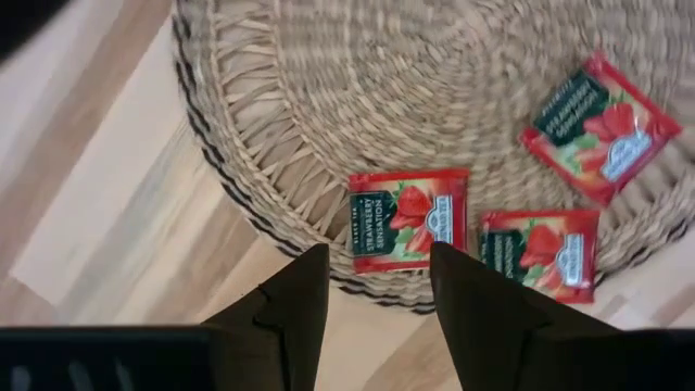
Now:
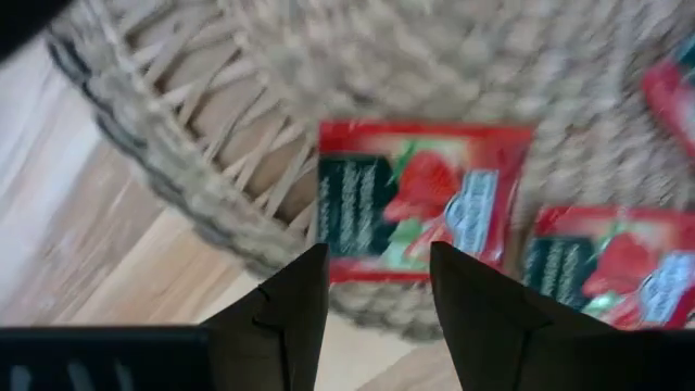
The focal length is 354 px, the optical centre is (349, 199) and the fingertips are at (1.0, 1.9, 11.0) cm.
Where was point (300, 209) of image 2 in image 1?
[340, 229]
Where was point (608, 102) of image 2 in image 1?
[507, 151]
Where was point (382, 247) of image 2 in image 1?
[391, 247]
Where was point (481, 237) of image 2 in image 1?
[450, 235]
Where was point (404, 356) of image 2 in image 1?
[419, 327]
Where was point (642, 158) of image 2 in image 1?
[537, 180]
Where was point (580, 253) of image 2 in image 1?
[513, 241]
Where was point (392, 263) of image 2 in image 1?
[398, 257]
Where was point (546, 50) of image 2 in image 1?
[466, 128]
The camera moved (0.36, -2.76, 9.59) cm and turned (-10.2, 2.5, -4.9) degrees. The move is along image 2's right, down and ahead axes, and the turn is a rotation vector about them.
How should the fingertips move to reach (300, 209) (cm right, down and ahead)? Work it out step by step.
Match in image 1: (340, 229)
Lens distortion: small
Corrected for the turn = (340, 229) rotated by (10.2, -2.5, 4.9) degrees = (325, 164)
Shift in y = 164 - 209 = -45 px
Pixels from centre = 164 - 199 = -35 px
Depth = (focal length × move down - pixels from centre × move ahead) / shift = (354 × (-2.76) - (-35) × 9.59) / (-45) = (-977.04 - (-335.65)) / (-45) = -641.39 / (-45) = 14.3 cm
Right of the camera = (x - centre x) × depth / focal length = (300 - 349) × 14.3 / 354 = -2.0 cm
Down from the camera = (y - centre y) × depth / focal length = (209 - 199) × 14.3 / 354 = 0.4 cm
Offset = (right, down, depth) - fingertips = (-2.0, 0.4, 14.3) - (1.0, 1.9, 11.0) = (-3.0, -1.5, 3.3) cm
If I closed now, would that point be between the fingertips? no
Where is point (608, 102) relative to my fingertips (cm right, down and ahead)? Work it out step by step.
Match in image 1: (507, 151)
Lens distortion: small
Corrected for the turn = (507, 151) rotated by (10.2, -2.5, 4.9) degrees = (501, 100)
Shift in x = 501 - 608 = -107 px
Pixels from centre = 501 - 349 = 152 px
Depth = (focal length × move right - pixels from centre × move ahead) / shift = (354 × 0.36 - 152 × 9.59) / (-107) = (127.44 - 1457.68) / (-107) = -1330.24 / (-107) = 12.4 cm
Right of the camera = (x - centre x) × depth / focal length = (608 - 349) × 12.4 / 354 = 9.1 cm
Down from the camera = (y - centre y) × depth / focal length = (102 - 199) × 12.4 / 354 = -3.4 cm
Offset = (right, down, depth) - fingertips = (9.1, -3.4, 12.4) - (1.0, 1.9, 11.0) = (8.1, -5.3, 1.4) cm
If I closed now, would that point be between the fingertips? no
